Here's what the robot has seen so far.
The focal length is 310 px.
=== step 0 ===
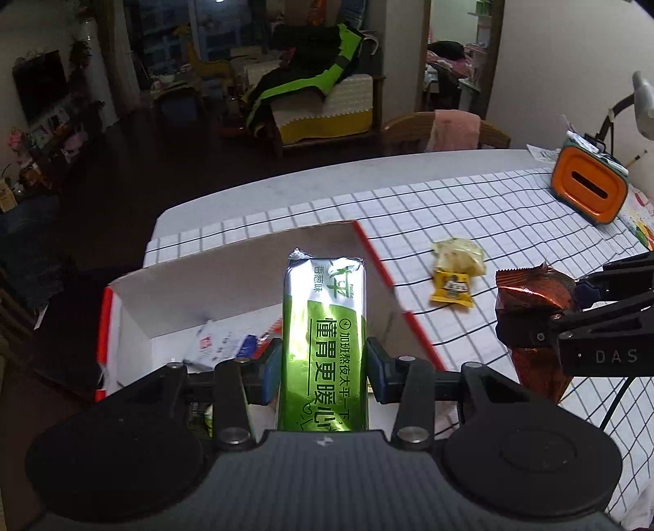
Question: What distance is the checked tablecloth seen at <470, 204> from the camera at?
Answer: About 51.3 cm.

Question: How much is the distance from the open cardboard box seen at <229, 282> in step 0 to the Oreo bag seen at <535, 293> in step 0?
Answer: About 28.9 cm.

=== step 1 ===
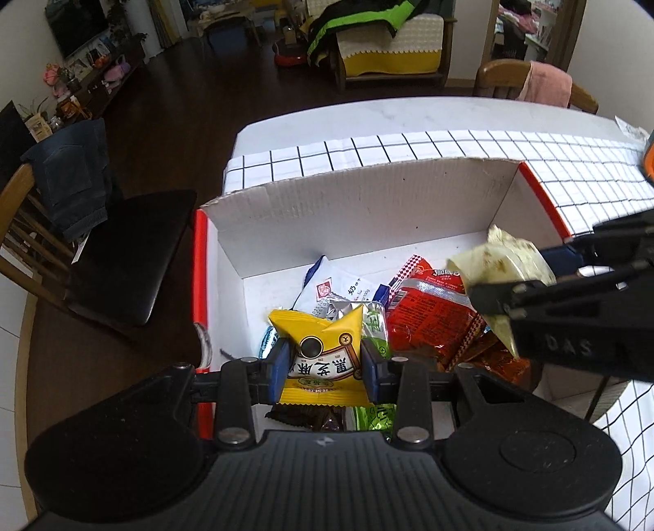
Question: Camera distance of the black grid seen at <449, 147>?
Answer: About 38.5 cm.

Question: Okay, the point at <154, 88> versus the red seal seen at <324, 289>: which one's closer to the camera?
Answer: The red seal seen at <324, 289>.

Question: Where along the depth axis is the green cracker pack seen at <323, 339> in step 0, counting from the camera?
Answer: About 13.5 cm.

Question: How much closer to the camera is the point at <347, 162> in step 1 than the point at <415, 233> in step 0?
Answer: 8.5 cm.

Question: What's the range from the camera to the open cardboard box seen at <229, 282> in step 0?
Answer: About 32.6 cm.

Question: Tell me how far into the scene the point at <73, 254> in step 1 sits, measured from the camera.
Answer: About 72.8 cm.

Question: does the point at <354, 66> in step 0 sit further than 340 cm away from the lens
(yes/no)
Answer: No.

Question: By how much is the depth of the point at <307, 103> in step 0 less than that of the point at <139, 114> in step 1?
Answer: 27.1 cm.

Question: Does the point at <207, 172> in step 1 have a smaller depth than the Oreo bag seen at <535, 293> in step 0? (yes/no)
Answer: No.

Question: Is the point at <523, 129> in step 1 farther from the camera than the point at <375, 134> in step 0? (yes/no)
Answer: No.

